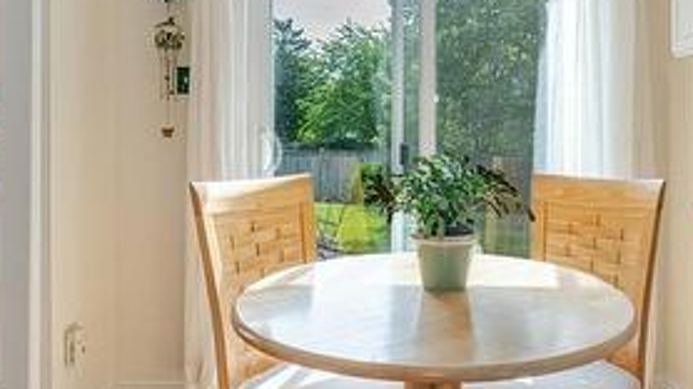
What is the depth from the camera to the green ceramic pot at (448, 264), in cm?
159.1
